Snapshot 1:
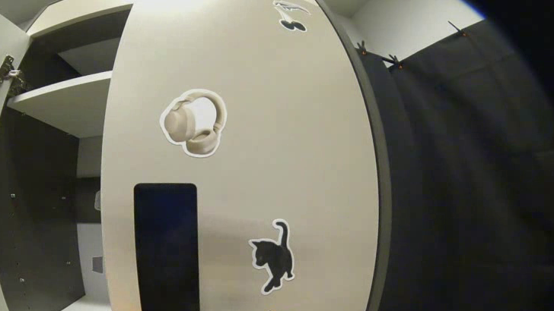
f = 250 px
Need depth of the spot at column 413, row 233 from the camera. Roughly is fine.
73 centimeters
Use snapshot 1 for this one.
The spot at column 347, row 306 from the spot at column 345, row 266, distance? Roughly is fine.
5 centimeters
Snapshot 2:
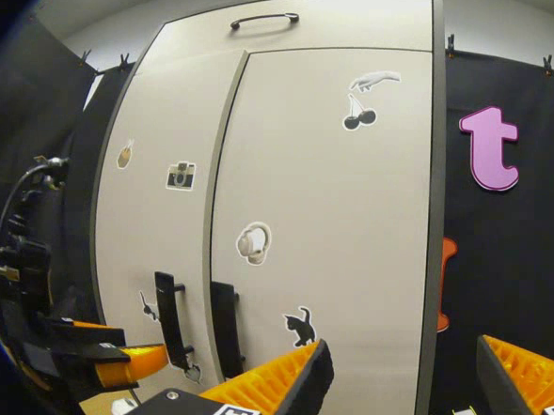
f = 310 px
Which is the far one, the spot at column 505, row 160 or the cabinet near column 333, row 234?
The spot at column 505, row 160
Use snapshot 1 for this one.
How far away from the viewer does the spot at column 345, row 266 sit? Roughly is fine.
18 centimeters
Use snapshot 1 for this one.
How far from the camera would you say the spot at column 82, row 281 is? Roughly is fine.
33 centimeters
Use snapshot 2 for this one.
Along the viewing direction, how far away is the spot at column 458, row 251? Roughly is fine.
63 centimeters
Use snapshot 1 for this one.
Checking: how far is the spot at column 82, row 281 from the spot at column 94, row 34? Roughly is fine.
59 centimeters
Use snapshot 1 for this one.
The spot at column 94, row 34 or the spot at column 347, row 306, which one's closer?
The spot at column 347, row 306
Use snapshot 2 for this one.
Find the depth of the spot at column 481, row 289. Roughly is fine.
59 centimeters
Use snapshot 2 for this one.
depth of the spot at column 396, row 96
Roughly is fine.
30 centimeters
